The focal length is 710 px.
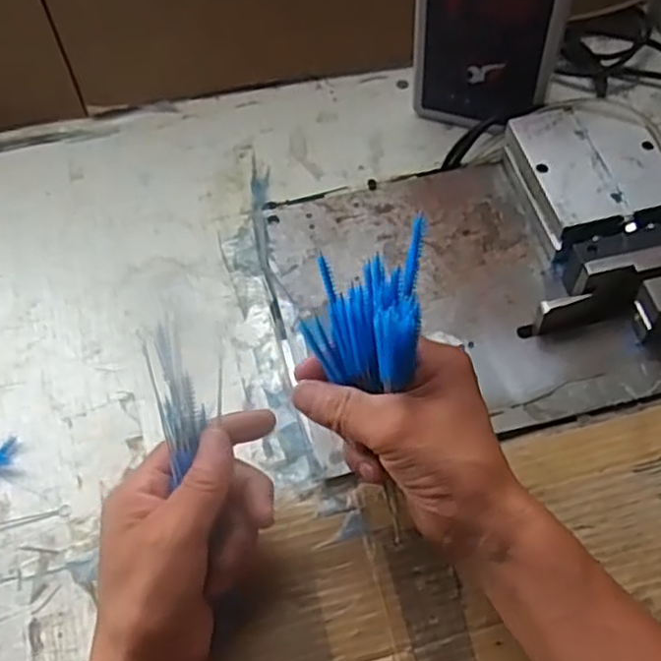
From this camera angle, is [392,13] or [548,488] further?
[392,13]

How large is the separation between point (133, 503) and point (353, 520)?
0.136 meters

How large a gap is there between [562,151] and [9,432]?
1.426 feet

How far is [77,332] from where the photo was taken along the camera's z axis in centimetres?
52.8

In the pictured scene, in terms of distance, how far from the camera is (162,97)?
66.8cm

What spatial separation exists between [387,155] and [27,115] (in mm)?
324

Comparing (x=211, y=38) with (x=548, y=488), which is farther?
(x=211, y=38)

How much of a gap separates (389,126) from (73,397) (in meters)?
0.341

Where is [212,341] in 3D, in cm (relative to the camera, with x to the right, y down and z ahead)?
(-8.3, 0.9, 51.4)

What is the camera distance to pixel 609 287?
18.71 inches

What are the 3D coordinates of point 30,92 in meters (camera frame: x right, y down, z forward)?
(-0.258, -0.203, 0.648)

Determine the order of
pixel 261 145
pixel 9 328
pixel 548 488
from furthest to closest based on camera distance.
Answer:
pixel 261 145 → pixel 9 328 → pixel 548 488

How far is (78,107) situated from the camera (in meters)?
0.650

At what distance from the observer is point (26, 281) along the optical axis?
1.828 feet

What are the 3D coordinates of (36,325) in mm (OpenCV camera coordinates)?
(-212, -3, 534)

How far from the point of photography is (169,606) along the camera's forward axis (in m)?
0.341

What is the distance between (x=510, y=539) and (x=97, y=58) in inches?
20.95

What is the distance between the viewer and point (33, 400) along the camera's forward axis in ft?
1.637

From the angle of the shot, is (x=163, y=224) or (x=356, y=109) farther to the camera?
(x=356, y=109)

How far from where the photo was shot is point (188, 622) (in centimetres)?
35.4

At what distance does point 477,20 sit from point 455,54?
0.111ft

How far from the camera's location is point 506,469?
34.6cm

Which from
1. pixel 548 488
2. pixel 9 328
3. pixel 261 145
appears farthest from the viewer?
pixel 261 145
